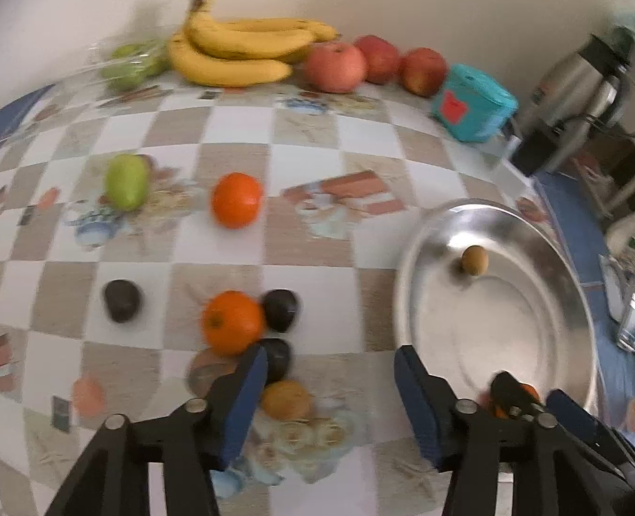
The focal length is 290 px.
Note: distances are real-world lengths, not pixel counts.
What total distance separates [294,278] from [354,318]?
0.159 ft

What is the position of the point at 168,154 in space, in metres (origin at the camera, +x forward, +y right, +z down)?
(0.232, -0.139, -0.097)

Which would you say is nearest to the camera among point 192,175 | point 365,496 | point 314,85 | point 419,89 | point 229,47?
point 365,496

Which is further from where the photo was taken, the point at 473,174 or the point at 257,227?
the point at 473,174

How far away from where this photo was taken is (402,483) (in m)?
0.140

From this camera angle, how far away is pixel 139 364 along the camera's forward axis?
151 mm

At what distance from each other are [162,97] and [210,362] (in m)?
0.305

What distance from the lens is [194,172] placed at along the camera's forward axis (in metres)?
0.227

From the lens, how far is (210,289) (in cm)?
18.4

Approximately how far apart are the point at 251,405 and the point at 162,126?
283 millimetres

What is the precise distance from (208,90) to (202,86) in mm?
16

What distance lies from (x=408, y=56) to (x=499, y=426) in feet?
1.449

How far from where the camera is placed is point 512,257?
23.9 centimetres

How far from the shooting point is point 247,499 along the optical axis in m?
0.124

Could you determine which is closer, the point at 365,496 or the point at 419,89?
the point at 365,496

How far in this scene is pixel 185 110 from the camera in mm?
262

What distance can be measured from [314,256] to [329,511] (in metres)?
0.176

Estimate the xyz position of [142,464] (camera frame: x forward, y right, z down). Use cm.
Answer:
(5.6, -5.2, 5.9)

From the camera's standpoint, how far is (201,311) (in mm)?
176

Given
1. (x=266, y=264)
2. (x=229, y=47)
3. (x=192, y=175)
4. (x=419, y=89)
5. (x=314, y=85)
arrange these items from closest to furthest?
(x=266, y=264) < (x=192, y=175) < (x=229, y=47) < (x=314, y=85) < (x=419, y=89)

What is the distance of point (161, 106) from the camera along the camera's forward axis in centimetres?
26.3

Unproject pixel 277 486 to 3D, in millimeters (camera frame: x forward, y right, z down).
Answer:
(131, -25, 135)

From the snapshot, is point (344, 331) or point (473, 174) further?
point (473, 174)
